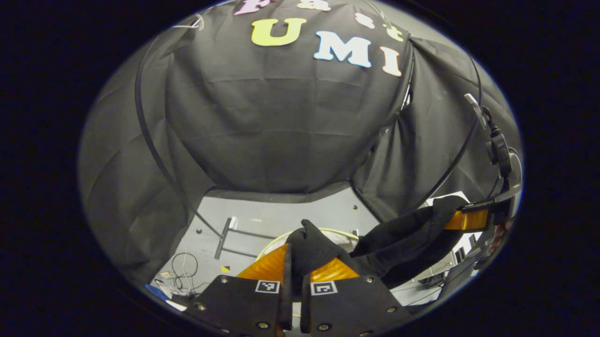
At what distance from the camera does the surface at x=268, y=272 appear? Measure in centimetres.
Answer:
8.1
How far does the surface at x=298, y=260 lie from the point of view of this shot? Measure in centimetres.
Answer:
9.9
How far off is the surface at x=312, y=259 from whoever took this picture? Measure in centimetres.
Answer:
9.8
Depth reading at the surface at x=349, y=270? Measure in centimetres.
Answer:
7.9
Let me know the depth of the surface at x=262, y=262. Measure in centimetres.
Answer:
9.6
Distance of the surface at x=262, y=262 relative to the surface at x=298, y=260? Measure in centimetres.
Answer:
3.0
